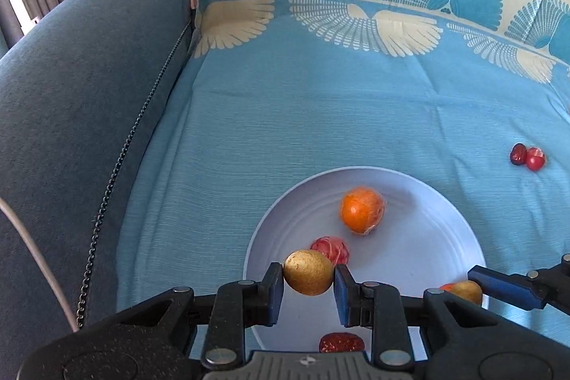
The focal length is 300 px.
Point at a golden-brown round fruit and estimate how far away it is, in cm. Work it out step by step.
Position in the image: (308, 271)
Edges: (308, 249), (308, 295)
Apparent span = 295 - 249 = 46 px
True span ~ 2.3 cm
Depth = focal length * true span / apparent span = 300 * 2.3 / 46 = 15.0 cm
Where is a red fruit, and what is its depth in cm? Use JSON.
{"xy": [332, 343], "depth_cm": 19.4}
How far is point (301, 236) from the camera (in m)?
0.242
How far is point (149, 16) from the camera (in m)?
0.274
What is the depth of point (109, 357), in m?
0.050
